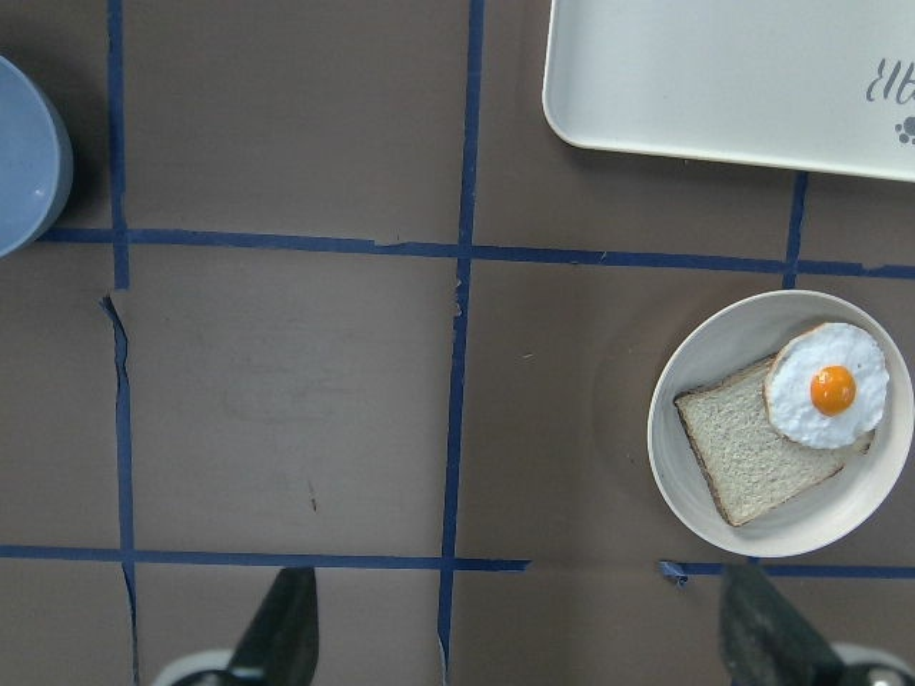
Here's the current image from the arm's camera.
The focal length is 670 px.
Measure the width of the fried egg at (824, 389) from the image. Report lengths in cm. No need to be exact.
8
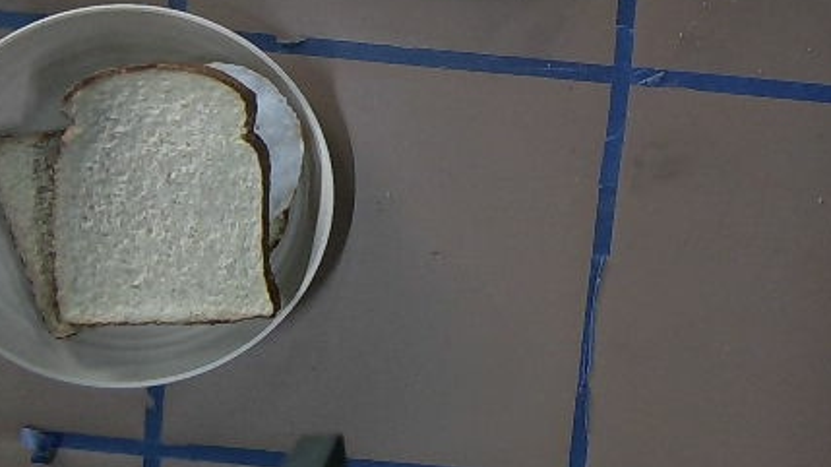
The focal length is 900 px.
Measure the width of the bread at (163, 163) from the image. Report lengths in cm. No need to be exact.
11
